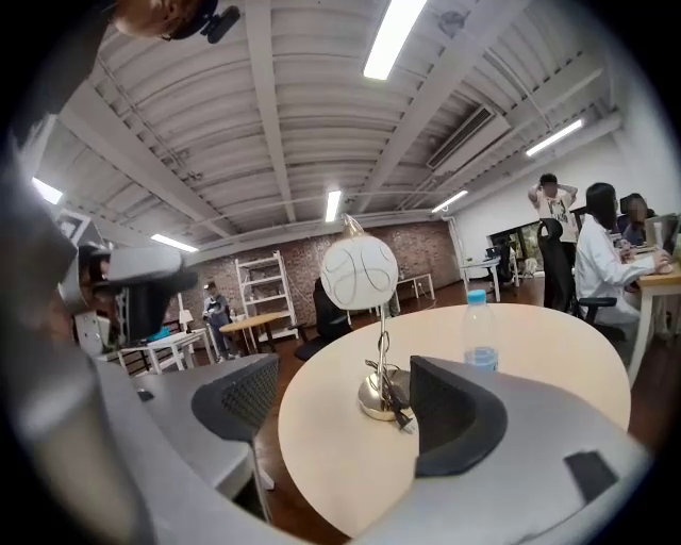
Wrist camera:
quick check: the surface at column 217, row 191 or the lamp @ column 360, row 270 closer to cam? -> lamp @ column 360, row 270
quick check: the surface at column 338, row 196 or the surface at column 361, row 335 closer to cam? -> surface at column 361, row 335
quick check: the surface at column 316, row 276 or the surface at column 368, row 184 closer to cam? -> surface at column 368, row 184
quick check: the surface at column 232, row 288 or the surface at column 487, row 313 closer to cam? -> surface at column 487, row 313
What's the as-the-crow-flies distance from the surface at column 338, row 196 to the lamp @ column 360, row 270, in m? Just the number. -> 2.53
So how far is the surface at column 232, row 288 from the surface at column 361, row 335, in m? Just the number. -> 4.09
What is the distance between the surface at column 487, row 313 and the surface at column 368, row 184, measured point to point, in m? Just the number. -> 3.50
